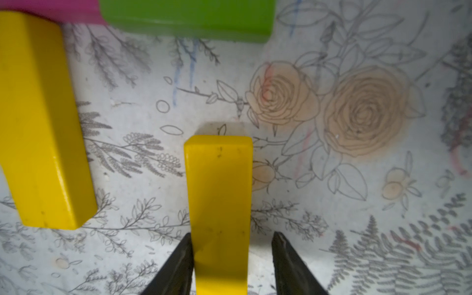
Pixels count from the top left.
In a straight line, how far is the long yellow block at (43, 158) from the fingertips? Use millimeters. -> 101 mm
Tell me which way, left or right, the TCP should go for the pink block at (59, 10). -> left
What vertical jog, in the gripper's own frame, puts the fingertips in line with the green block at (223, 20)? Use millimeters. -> 99 mm up
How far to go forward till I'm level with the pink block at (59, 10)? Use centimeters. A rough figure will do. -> 1 cm
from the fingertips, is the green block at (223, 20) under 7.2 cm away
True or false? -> false
